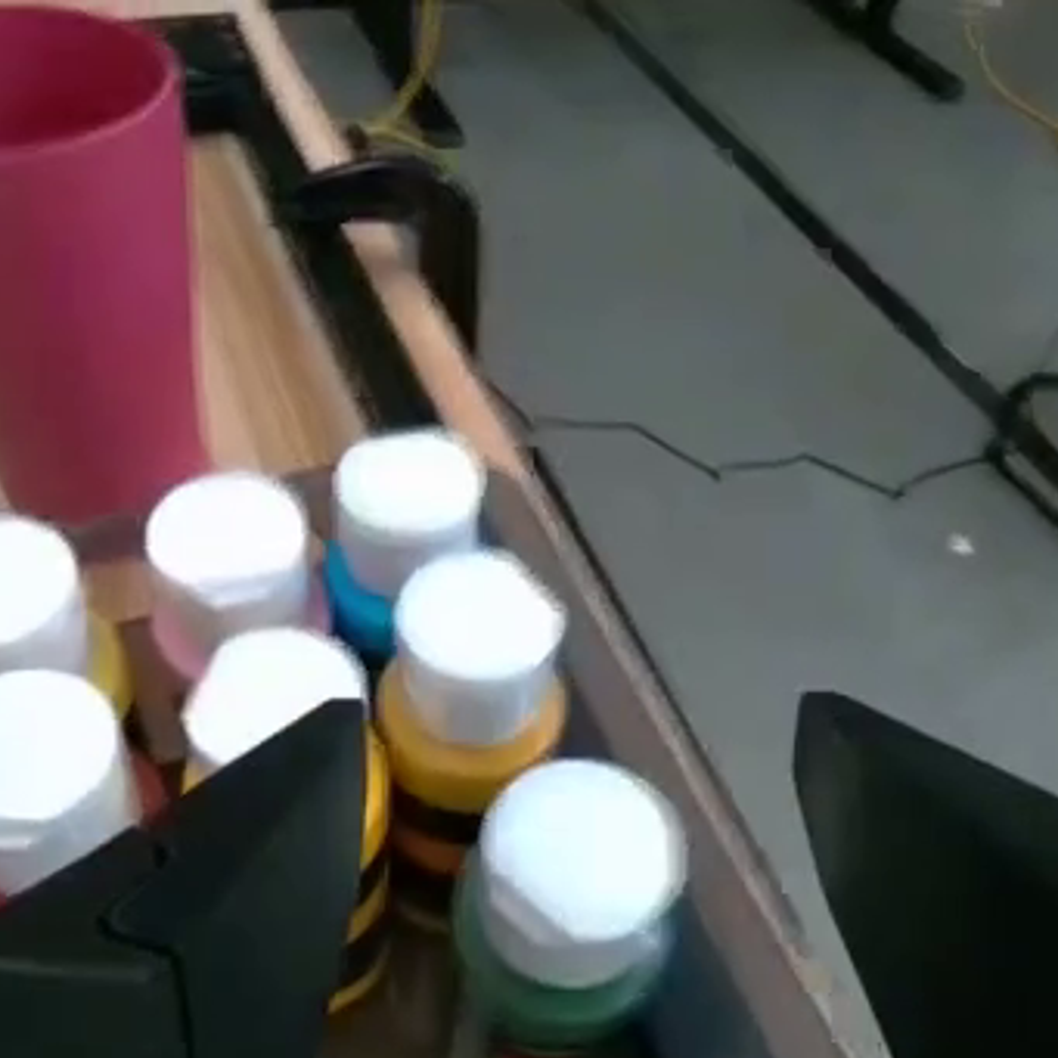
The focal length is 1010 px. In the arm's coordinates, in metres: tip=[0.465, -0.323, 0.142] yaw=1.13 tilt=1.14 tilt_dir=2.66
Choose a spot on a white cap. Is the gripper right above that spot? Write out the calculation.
White cap: pixel (26, 777)
Where the gripper would land: (562, 895)
Error right in the image ≈ -0.077 m
Error up in the image ≈ 0.015 m
Image right, in the arm's axes = (cos(yaw), sin(yaw)) = (cos(1.13), sin(1.13)) = (0.427, 0.904)
Image up, in the arm's axes = (-sin(yaw), cos(yaw)) = (-0.904, 0.427)
Move = error right × image right + error up × image up = -0.077 × (0.427, 0.904) + 0.015 × (-0.904, 0.427) = (-0.046, -0.063) m
New position = tip + move = (0.465, -0.323) + (-0.046, -0.063) = (0.419, -0.386) m
Distance to move = √((-0.046)² + (-0.063)²) = 0.078 m
Lined up (within 0.02 m)? 0.078 ≥ 0.02, so no
